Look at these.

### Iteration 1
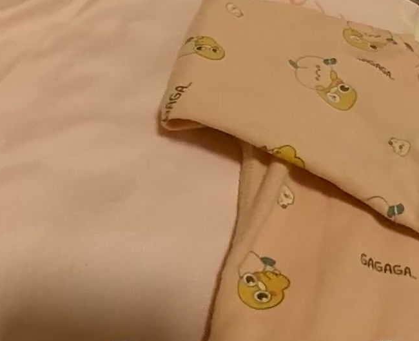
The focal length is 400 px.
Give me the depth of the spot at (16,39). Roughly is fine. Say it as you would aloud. Twenty-one centimetres

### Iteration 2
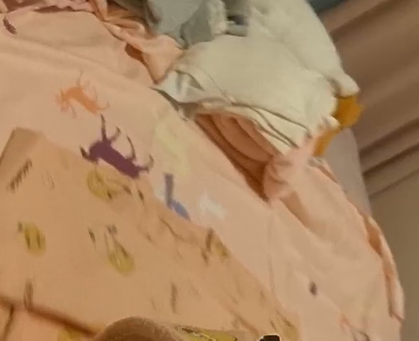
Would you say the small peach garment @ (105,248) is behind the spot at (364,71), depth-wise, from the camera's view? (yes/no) No
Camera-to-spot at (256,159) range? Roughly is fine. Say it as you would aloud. Sixty-seven centimetres
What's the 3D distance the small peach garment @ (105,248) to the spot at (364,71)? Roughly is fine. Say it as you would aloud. One hundred forty-three centimetres
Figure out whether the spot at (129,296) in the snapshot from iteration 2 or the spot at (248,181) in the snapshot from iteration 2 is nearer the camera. The spot at (129,296) in the snapshot from iteration 2
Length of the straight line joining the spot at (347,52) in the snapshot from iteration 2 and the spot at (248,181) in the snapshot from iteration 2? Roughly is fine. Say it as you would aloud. One hundred centimetres
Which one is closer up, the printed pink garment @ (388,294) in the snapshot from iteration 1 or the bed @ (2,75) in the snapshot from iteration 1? The printed pink garment
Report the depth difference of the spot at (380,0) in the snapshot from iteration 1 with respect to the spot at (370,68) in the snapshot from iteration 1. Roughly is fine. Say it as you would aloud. Eight centimetres
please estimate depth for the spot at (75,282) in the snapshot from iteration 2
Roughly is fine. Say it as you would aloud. Twenty-six centimetres
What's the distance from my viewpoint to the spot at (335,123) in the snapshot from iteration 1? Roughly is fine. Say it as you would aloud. Twenty-one centimetres
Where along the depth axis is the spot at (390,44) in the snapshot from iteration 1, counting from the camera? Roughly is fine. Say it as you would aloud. Thirty centimetres
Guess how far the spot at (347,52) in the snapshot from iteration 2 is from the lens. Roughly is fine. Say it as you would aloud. One hundred forty-two centimetres
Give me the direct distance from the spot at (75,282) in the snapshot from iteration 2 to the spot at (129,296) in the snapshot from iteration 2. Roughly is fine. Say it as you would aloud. Five centimetres
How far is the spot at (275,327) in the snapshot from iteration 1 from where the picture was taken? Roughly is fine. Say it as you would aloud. Fourteen centimetres
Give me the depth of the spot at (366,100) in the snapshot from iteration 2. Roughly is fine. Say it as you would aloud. One hundred fifty-six centimetres
